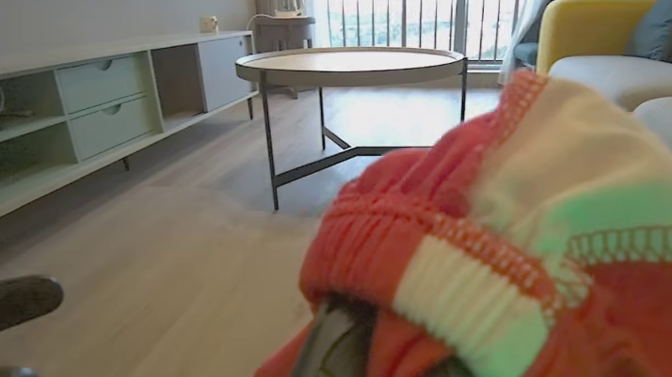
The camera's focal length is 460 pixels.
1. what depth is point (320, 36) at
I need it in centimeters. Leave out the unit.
373
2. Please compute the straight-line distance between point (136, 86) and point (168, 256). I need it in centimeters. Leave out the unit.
77
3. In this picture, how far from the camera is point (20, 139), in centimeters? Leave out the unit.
157
